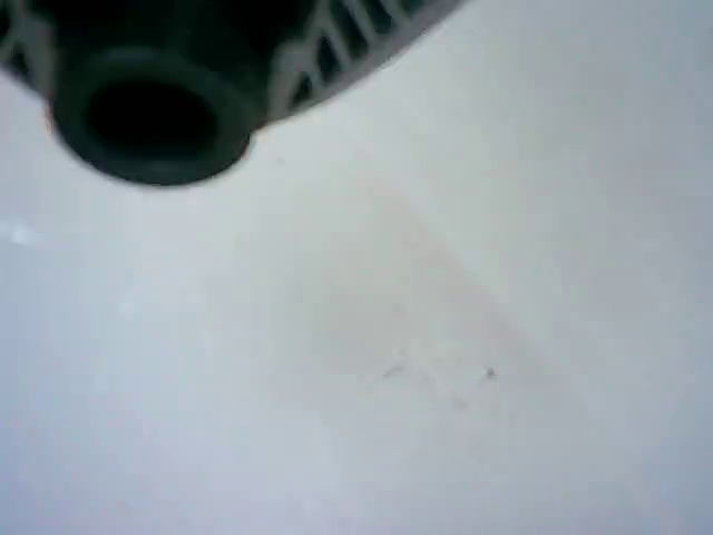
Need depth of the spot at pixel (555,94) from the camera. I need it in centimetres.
About 20.0 centimetres.

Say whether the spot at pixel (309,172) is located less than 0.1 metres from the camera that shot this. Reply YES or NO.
NO.

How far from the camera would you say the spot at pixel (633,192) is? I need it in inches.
Around 8.0 inches.

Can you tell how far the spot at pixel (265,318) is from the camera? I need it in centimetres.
About 24.1 centimetres from the camera.

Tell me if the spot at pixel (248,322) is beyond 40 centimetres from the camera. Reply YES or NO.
NO.

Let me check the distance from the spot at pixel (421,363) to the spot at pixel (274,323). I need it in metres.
I get 0.072 metres.

